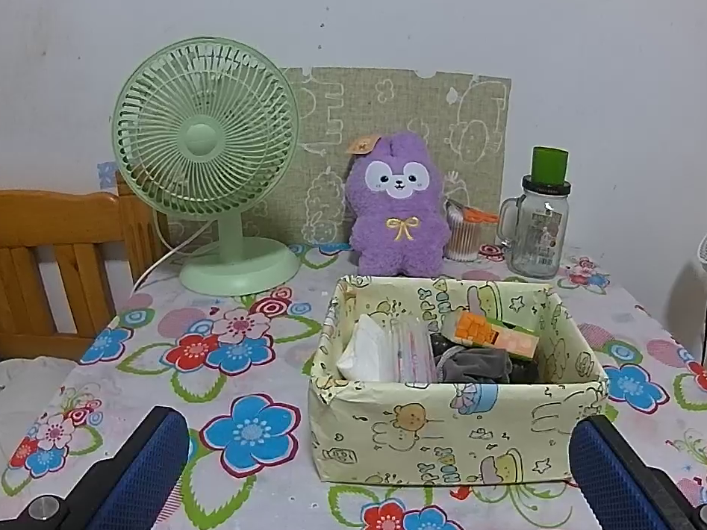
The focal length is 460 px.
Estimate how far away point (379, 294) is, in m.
0.399
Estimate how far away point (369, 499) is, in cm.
30.1
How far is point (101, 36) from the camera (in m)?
0.570
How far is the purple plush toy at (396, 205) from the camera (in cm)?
65.1
